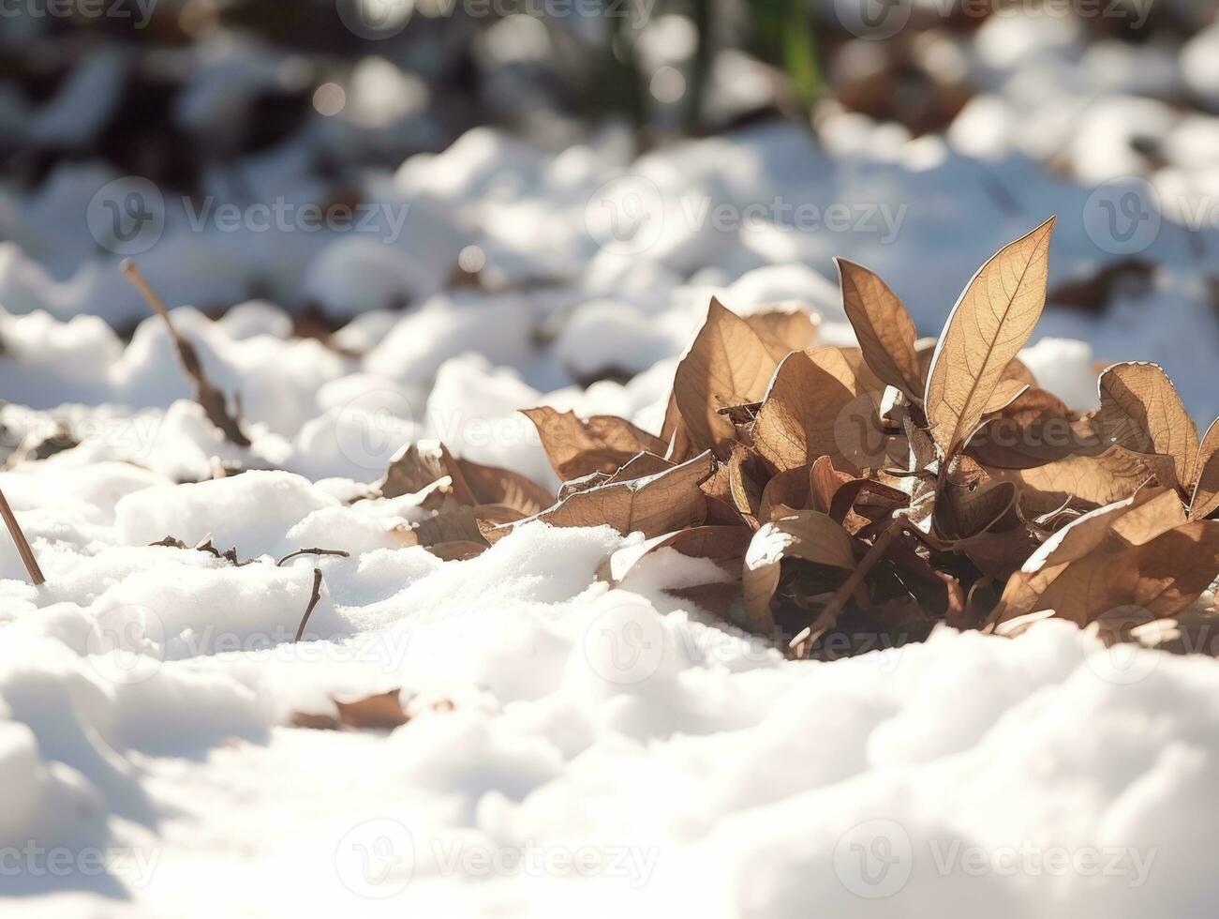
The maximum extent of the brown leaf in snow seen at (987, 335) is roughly 7.1 cm.
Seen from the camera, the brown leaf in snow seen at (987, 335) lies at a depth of 52.4 cm.
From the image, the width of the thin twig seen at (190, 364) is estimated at 0.8 cm.
